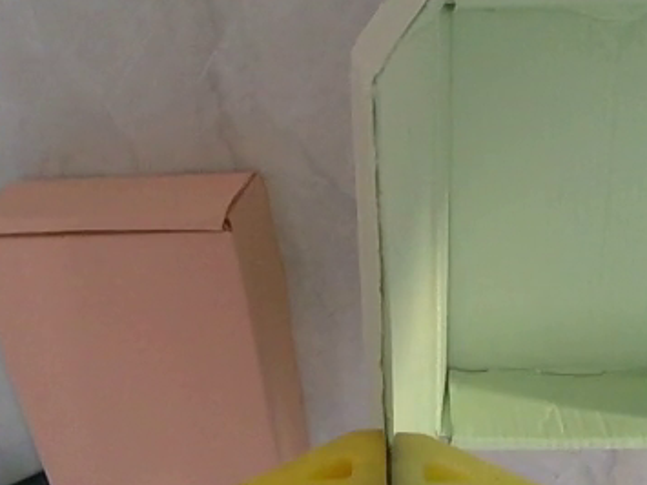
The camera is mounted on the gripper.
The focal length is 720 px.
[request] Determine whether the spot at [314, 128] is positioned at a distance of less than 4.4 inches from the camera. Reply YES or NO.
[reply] NO.
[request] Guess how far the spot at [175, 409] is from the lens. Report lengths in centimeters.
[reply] About 28.7 centimeters.
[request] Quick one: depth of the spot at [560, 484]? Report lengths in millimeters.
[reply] About 331 millimeters.
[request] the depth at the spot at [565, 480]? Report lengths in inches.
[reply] About 13.0 inches.
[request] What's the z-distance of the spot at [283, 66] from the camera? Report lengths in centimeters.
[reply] About 25.6 centimeters.
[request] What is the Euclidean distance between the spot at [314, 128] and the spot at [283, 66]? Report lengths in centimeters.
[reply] About 2.5 centimeters.
